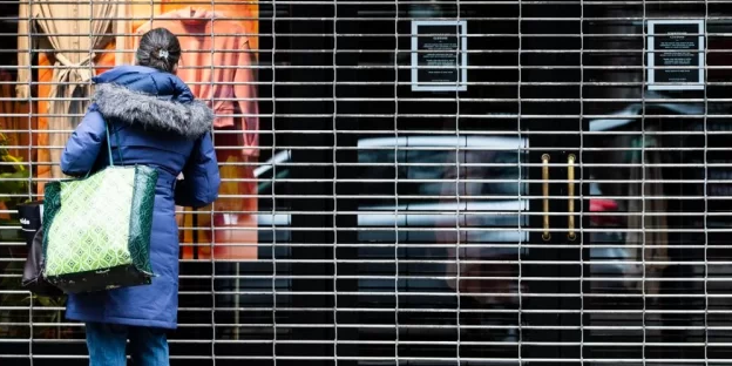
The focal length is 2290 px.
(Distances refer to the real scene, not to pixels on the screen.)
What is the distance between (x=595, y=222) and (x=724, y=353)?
0.97m

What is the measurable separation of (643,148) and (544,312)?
99 centimetres

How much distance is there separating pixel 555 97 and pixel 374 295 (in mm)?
1389

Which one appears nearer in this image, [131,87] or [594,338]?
[131,87]

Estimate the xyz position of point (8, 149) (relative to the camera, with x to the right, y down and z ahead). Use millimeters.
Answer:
(-1903, -178, 12229)

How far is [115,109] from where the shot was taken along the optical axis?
946cm

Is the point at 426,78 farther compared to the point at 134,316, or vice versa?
the point at 426,78

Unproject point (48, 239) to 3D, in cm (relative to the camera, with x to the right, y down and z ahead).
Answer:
(-128, 23, 928)

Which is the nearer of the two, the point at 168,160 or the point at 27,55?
the point at 168,160

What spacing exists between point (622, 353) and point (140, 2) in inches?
124

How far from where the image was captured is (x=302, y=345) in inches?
471

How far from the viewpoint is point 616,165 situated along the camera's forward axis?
1152cm

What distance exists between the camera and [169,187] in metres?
9.81

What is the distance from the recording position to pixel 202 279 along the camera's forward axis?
40.1 feet

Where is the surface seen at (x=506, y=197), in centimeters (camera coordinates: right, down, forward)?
(71, 7, 1165)

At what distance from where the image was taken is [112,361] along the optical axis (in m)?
9.75

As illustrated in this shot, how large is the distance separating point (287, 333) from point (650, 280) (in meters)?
1.95

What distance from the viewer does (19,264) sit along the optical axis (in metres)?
12.2

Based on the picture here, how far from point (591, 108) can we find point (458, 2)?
39.6 inches

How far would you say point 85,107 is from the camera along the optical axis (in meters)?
12.0

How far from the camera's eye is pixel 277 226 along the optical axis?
471 inches
